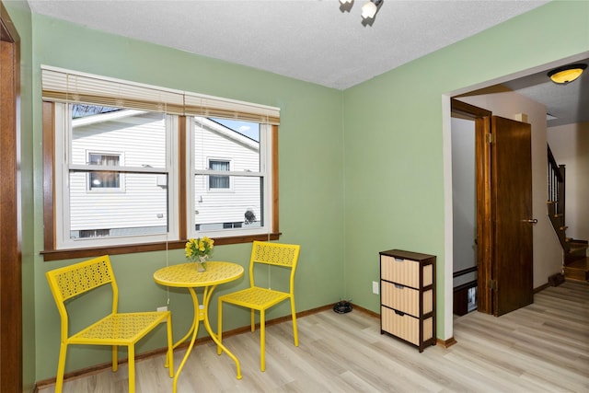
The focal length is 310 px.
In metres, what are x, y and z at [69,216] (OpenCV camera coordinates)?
(-1.67, 0.15, 2.29)

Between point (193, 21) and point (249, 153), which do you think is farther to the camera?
point (249, 153)

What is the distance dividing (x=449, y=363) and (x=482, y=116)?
8.24ft

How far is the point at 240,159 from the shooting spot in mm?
3068

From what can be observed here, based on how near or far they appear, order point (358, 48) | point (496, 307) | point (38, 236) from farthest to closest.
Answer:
1. point (496, 307)
2. point (358, 48)
3. point (38, 236)

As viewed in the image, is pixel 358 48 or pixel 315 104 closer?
pixel 358 48

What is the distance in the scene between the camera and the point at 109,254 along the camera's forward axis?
2.38 m

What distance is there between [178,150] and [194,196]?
0.43 meters

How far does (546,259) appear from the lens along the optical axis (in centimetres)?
430

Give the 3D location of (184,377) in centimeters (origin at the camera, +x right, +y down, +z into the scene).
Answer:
(-80, 132, 225)

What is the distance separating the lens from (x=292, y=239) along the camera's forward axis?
334 cm

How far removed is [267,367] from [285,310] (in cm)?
93

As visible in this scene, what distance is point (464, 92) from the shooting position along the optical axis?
8.68 ft

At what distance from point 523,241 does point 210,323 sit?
3618 mm

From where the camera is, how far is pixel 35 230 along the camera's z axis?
2.13 meters

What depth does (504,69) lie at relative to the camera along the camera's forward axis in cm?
228

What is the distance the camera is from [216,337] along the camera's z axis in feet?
8.27

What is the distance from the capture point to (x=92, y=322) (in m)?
2.32

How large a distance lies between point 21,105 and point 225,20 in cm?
140

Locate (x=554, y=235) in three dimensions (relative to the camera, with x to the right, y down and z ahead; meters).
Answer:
(3.79, 0.56, 4.49)

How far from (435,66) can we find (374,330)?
8.30ft

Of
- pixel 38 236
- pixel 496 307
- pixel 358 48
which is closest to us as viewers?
pixel 38 236
